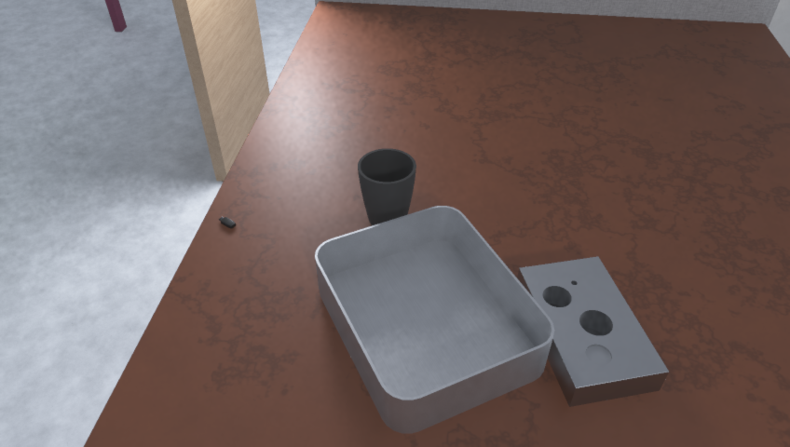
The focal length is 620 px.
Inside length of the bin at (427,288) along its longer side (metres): 0.270
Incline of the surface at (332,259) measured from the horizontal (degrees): 90
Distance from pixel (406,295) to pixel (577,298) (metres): 0.230
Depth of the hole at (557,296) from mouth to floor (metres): 0.037
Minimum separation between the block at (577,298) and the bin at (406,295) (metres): 0.005
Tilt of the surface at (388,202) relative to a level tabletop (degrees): 83
